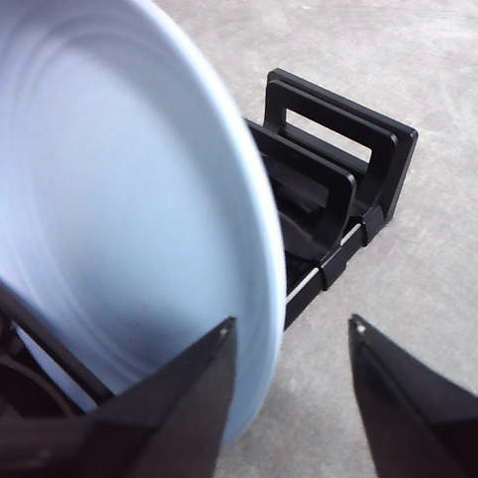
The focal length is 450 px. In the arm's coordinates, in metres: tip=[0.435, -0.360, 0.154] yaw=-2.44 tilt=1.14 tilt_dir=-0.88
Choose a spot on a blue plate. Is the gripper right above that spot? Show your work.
Blue plate: pixel (118, 199)
Where the gripper would land: (293, 339)
Error right in the image ~ -0.068 m
Error up in the image ~ 0.060 m
Image right, in the arm's axes = (cos(yaw), sin(yaw)) = (cos(-2.44), sin(-2.44)) = (-0.764, -0.645)
Image up, in the arm's axes = (-sin(yaw), cos(yaw)) = (0.645, -0.764)
Move = error right * image right + error up * image up = -0.068 * (-0.764, -0.645) + 0.060 * (0.645, -0.764) = (0.091, -0.002) m
New position = tip + move = (0.435, -0.360) + (0.091, -0.002) = (0.526, -0.362) m
Length of the move = sqrt(0.091**2 + (-0.002)**2) = 0.091 m
Lined up (within 0.02 m)? 0.091 >= 0.02, so no
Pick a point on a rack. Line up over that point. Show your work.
Rack: pixel (346, 190)
Where the gripper would land: (293, 339)
Error right in the image ~ 0.032 m
Error up in the image ~ 0.131 m
Image right, in the arm's axes = (cos(yaw), sin(yaw)) = (cos(-2.44), sin(-2.44)) = (-0.764, -0.645)
Image up, in the arm's axes = (-sin(yaw), cos(yaw)) = (0.645, -0.764)
Move = error right * image right + error up * image up = 0.032 * (-0.764, -0.645) + 0.131 * (0.645, -0.764) = (0.060, -0.121) m
New position = tip + move = (0.435, -0.360) + (0.060, -0.121) = (0.495, -0.481) m
Length of the move = sqrt(0.060**2 + (-0.121)**2) = 0.135 m
Lined up to begin with (within 0.02 m)? 0.135 >= 0.02, so no
